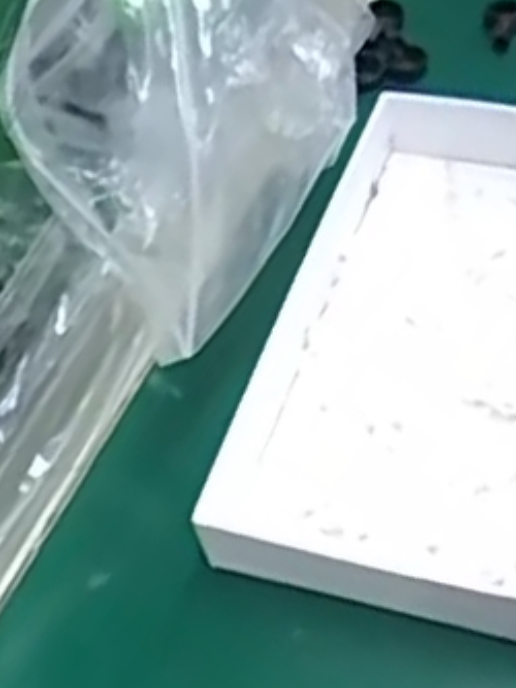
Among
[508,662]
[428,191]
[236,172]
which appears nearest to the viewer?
[508,662]

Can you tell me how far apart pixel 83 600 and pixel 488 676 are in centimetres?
11.6

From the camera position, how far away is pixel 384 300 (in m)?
0.41

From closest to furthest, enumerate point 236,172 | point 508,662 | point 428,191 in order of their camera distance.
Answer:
point 508,662 < point 236,172 < point 428,191

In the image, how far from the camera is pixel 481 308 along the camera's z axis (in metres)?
0.40

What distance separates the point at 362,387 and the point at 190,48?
112 millimetres

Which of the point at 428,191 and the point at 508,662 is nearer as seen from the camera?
the point at 508,662

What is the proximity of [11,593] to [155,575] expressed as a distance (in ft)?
0.14

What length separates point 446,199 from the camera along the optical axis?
43.5cm

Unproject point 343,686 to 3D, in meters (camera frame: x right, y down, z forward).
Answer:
(0.023, 0.090, 0.331)

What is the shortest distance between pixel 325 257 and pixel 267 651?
138 millimetres

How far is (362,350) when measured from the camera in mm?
393

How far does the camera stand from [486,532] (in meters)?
0.34

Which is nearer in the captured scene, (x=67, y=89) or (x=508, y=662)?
(x=508, y=662)

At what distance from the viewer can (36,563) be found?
1.227 ft

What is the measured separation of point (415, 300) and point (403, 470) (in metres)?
0.07

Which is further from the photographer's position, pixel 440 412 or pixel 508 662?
pixel 440 412

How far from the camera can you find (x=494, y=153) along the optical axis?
1.420 feet

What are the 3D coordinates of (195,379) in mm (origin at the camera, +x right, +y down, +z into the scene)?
(-19, 11, 396)

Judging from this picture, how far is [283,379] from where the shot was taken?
0.39 metres

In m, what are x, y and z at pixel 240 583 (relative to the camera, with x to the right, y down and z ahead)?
(-0.005, 0.067, 0.352)

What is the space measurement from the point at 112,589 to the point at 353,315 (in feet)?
0.37

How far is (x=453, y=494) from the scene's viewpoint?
352 millimetres
